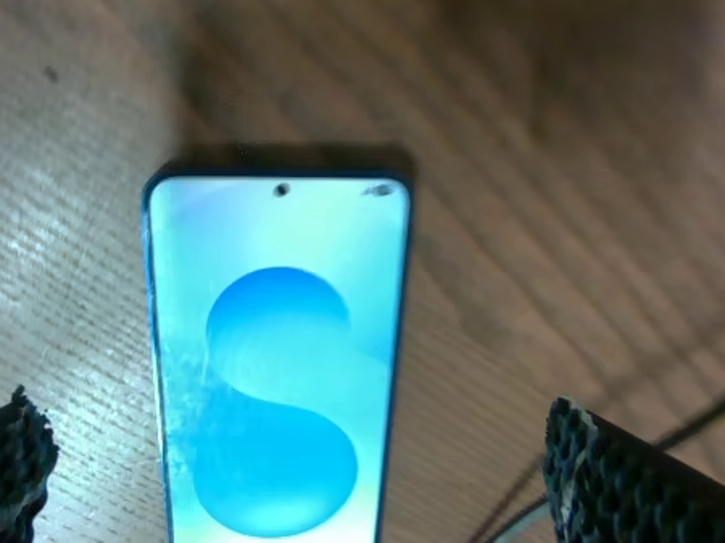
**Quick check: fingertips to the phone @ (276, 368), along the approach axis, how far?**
0.059 m

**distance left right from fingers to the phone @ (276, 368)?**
0.008 m to the left

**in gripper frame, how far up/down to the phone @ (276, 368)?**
0.031 m down

